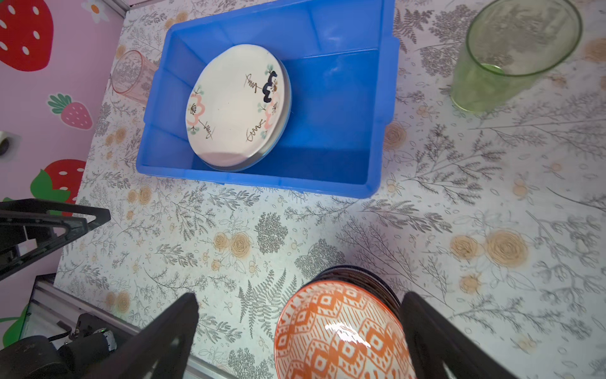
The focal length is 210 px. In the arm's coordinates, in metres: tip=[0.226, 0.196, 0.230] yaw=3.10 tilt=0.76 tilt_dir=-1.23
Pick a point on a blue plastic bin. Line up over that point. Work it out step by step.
Blue plastic bin: at (331, 40)
Spot straight below the gripper: (350, 258)
Offset right in the picture ≈ -0.006 m
Offset up in the picture ≈ 0.304 m
Picture right, in the arm's axes = (cos(yaw), sin(yaw)) = (cos(3.10), sin(3.10)) = (-0.999, 0.042)
Picture up, in the arm's axes = (-sin(yaw), cos(yaw)) = (-0.042, -0.999)
Move = offset right * picture right + offset up * picture up = -0.006 * (-0.999, 0.042) + 0.304 * (-0.042, -0.999) = (-0.007, -0.304) m
Target = tip + move = (0.226, 0.196) + (-0.007, -0.304) = (0.219, -0.108) m
Length of the move = sqrt((-0.007)^2 + (-0.304)^2) = 0.304 m
Lined up to begin with (within 0.02 m)? 0.304 >= 0.02, so no
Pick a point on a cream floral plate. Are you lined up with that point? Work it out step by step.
Cream floral plate: at (238, 104)
Spot straight below the gripper: (350, 258)
Offset right in the picture ≈ -0.170 m
Offset up in the picture ≈ 0.237 m
Picture right, in the arm's axes = (cos(yaw), sin(yaw)) = (cos(3.10), sin(3.10)) = (-0.999, 0.042)
Picture up, in the arm's axes = (-sin(yaw), cos(yaw)) = (-0.042, -0.999)
Move = offset right * picture right + offset up * picture up = -0.170 * (-0.999, 0.042) + 0.237 * (-0.042, -0.999) = (0.160, -0.244) m
Target = tip + move = (0.226, 0.196) + (0.160, -0.244) = (0.386, -0.048) m
Length of the move = sqrt(0.160^2 + (-0.244)^2) = 0.292 m
Lined up (within 0.02 m)? 0.292 >= 0.02, so no
